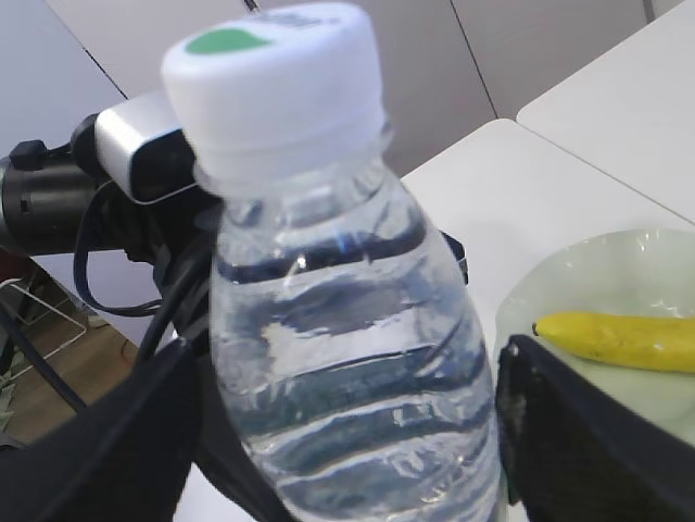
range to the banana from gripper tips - 39 centimetres.
